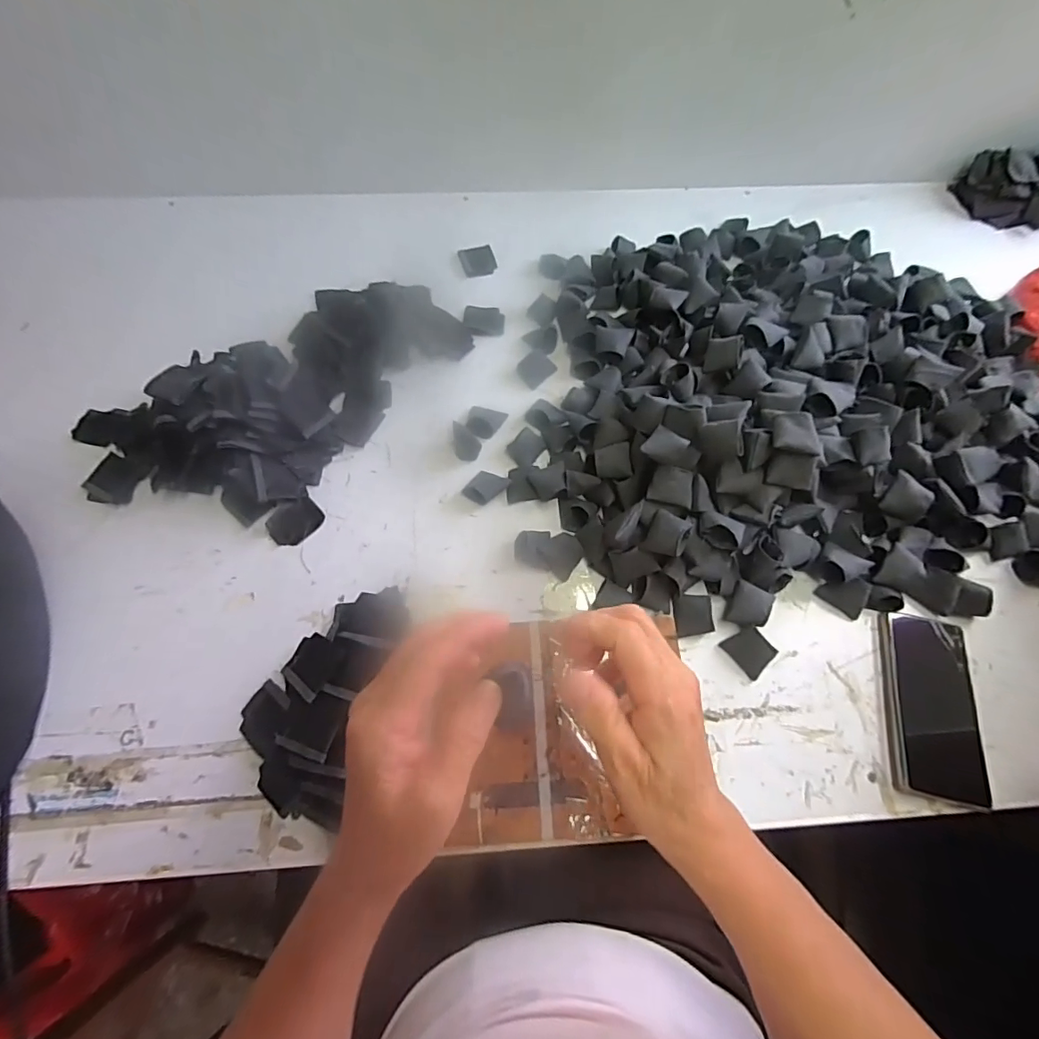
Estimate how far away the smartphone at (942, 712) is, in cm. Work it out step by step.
Edge pixels: (913, 615), (944, 801)
True size parallel to the image plane: about 17.2 cm
Apparent size = sqrt((944 - 913)^2 + (801 - 615)^2) = 189 px
Focal length: about 500 px
Distance from the camera = focal length * true size / apparent size = 500 * 17.2 / 189 = 45.5 cm
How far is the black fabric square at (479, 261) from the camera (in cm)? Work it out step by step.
Edge pixels: (460, 265), (495, 258)
True size parallel to the image plane: about 5.1 cm
Apparent size = sqrt((495 - 460)^2 + (265 - 258)^2) = 36 px
Distance from the camera = focal length * true size / apparent size = 500 * 5.1 / 36 = 70.8 cm
